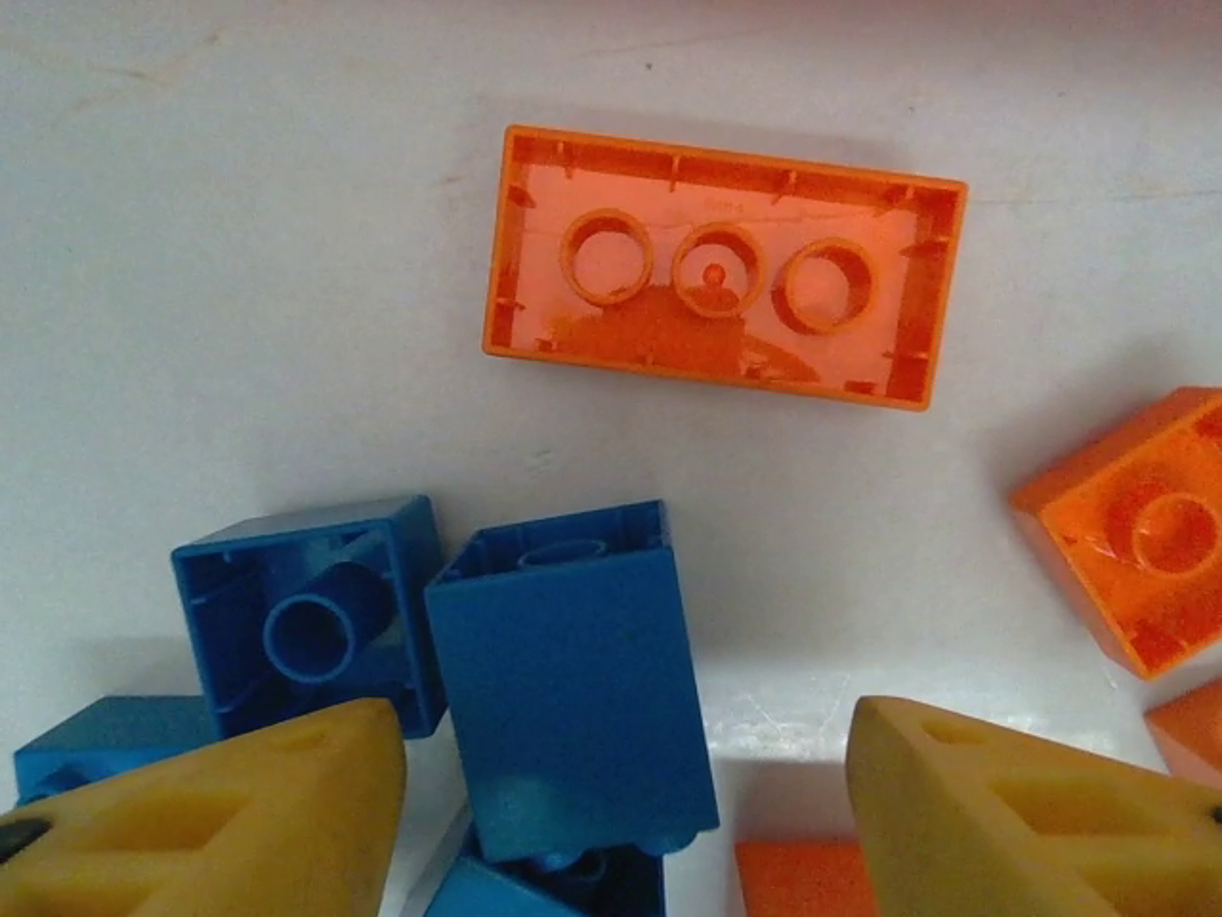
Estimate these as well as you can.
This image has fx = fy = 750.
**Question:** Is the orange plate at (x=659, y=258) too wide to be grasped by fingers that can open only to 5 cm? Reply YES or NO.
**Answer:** NO

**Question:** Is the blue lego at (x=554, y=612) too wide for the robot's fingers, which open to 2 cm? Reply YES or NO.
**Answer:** YES

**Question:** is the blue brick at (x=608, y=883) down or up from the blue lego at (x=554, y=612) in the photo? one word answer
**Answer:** down

